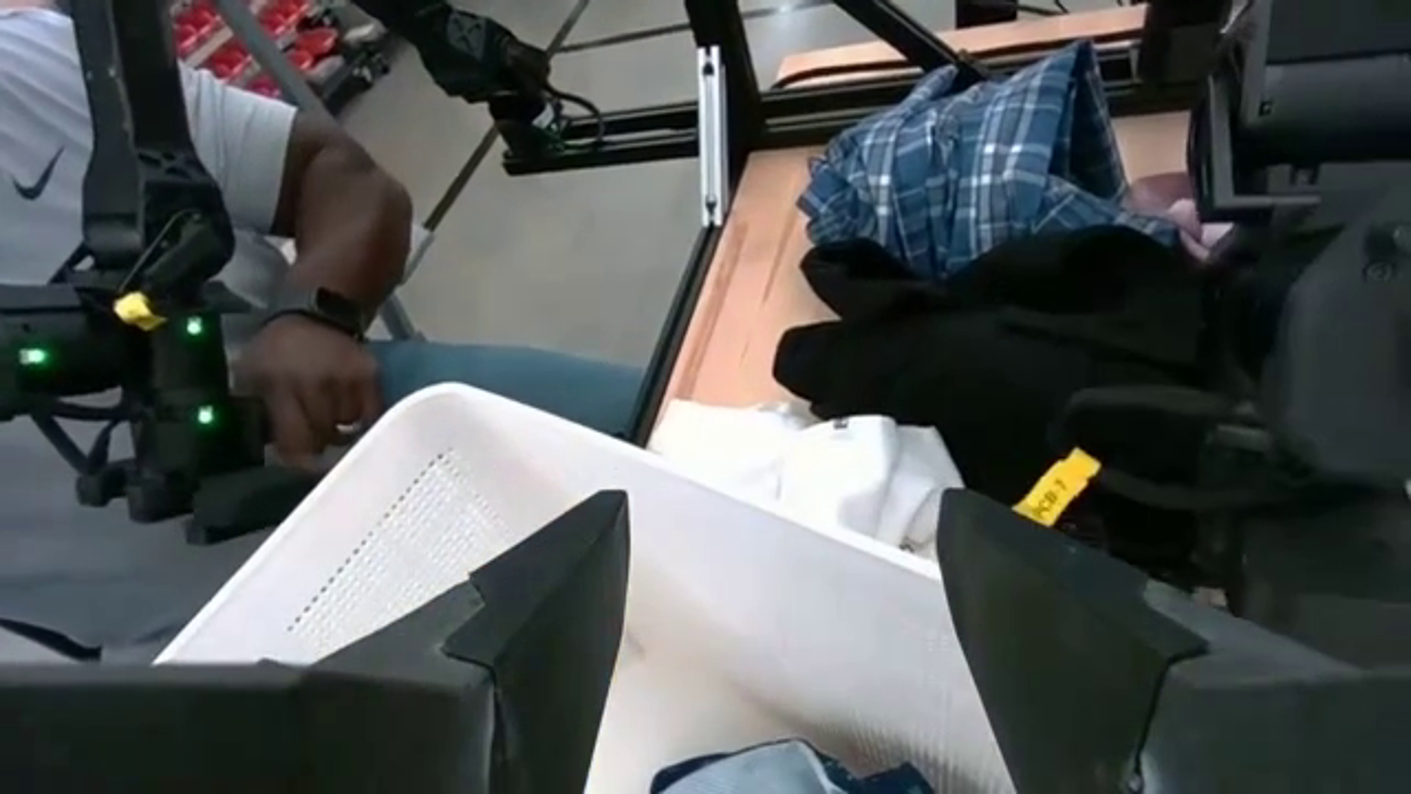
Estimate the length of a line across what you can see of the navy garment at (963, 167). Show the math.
Physical span ~ 20.7 cm
Edges: (805, 191), (1115, 145)
Span in the image = sqrt((1115 - 805)**2 + (191 - 145)**2) = 313 px
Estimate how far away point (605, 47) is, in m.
2.984
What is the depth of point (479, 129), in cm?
282.2
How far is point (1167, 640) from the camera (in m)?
0.062
